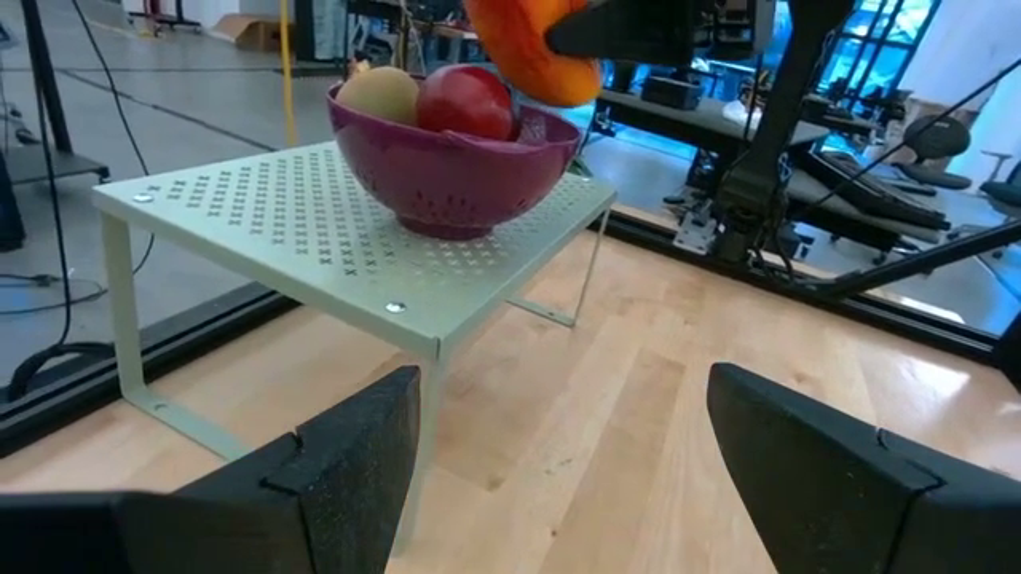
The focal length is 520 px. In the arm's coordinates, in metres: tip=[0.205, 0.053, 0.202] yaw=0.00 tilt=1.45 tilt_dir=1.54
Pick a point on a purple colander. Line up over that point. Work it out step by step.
Purple colander: pixel (455, 166)
Going straight down, the gripper lands: below the image
Error right in the image ≈ -0.039 m
Error up in the image ≈ 0.159 m
Image right, in the arm's axes = (cos(yaw), sin(yaw)) = (cos(0.00), sin(0.00)) = (1.000, 0.000)
Image up, in the arm's axes = (-sin(yaw), cos(yaw)) = (0.000, 1.000)
Move = error right × image right + error up × image up = -0.039 × (1.000, 0.000) + 0.159 × (0.000, 1.000) = (-0.039, 0.159) m
Goal = tip + move = (0.205, 0.053) + (-0.039, 0.159) = (0.166, 0.212) m
Length of the move = √((-0.039)² + 0.159²) = 0.164 m
Already lined up (within 0.02 m)? 0.164 ≥ 0.02, so no
